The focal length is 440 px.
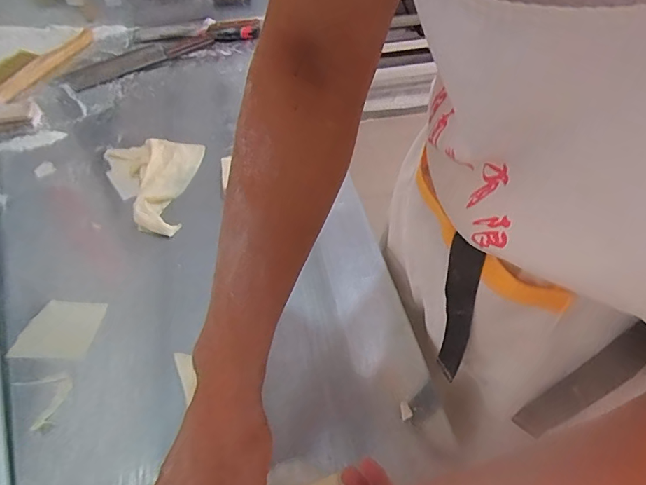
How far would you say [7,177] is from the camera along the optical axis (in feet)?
2.46

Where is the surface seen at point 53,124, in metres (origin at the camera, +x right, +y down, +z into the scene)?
(-0.506, -0.223, 0.872)

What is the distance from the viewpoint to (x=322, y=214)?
362mm

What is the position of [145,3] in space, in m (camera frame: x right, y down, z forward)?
(-0.471, -0.641, 1.219)

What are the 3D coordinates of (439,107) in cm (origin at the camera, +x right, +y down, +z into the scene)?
(9.2, -10.6, 34.0)

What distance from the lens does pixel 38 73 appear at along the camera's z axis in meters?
1.00

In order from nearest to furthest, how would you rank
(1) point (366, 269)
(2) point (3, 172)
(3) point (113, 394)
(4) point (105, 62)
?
(3) point (113, 394) < (1) point (366, 269) < (2) point (3, 172) < (4) point (105, 62)

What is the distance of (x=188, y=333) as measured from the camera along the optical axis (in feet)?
1.85

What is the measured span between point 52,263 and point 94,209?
4.64 inches

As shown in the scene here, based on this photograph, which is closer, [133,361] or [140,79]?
[133,361]

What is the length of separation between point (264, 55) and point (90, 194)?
543 mm

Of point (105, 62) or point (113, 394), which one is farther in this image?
point (105, 62)

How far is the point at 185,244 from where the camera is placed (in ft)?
2.12

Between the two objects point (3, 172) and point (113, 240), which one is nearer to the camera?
point (113, 240)

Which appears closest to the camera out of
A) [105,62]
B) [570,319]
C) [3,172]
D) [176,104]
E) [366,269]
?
[570,319]

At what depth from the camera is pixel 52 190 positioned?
2.422 ft

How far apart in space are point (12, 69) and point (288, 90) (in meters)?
0.99

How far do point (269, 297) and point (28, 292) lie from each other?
1.433 feet

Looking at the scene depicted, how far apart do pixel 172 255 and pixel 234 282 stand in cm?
35.5

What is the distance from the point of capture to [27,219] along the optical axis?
0.70m

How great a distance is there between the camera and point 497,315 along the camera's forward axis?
1.256 ft

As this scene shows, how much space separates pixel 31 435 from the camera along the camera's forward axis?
18.35 inches

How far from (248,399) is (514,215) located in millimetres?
212
